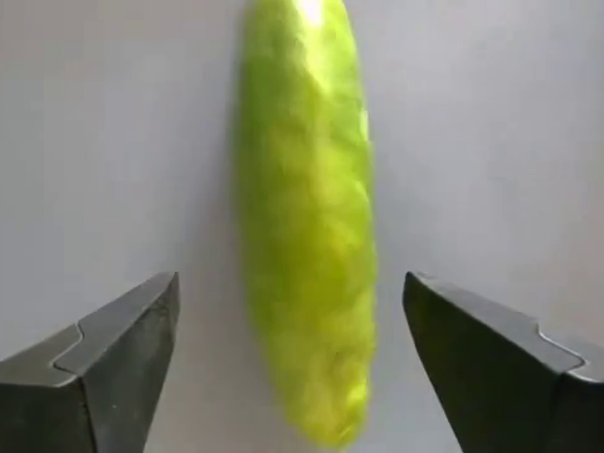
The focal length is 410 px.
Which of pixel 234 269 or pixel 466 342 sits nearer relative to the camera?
pixel 466 342

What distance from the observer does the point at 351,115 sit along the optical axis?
128 millimetres

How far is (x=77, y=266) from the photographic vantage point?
0.506 ft

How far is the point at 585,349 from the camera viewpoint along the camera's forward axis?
7.1 cm

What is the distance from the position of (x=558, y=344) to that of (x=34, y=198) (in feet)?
0.572

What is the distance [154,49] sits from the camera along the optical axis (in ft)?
0.537

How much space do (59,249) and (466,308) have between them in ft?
0.479

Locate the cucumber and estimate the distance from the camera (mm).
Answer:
[306, 214], 121 mm

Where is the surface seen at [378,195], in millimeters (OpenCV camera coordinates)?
(29, -12, 163)

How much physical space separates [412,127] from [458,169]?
24mm

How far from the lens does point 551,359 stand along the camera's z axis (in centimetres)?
6.6

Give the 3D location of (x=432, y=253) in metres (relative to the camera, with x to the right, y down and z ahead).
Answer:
(0.049, 0.010, 0.162)

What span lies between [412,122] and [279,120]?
0.212ft

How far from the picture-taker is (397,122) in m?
0.166

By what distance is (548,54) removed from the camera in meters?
0.171

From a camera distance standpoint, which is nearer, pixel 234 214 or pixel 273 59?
pixel 273 59

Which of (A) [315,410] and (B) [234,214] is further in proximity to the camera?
(B) [234,214]

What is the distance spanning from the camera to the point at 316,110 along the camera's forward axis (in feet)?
0.403
